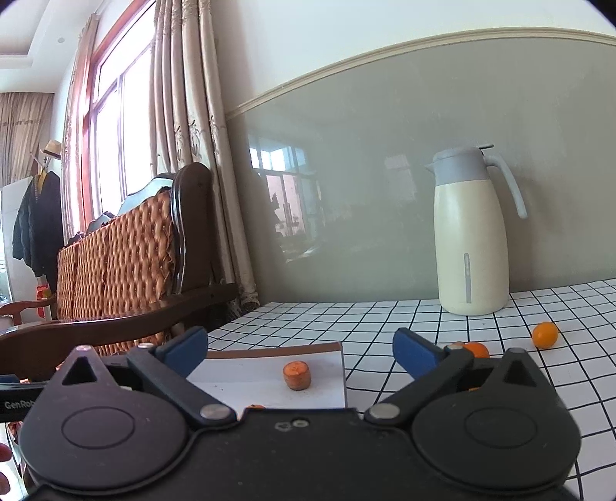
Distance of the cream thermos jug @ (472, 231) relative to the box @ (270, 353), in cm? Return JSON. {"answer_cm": 34.0}
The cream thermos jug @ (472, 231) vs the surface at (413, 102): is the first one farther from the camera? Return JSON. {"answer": false}
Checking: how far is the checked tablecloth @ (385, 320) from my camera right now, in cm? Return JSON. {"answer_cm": 47.5}
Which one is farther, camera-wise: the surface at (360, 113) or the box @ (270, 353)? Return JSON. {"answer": "surface at (360, 113)"}
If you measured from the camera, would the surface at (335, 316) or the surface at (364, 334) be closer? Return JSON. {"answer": "surface at (364, 334)"}
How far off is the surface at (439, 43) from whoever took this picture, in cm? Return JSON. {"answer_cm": 44.2}
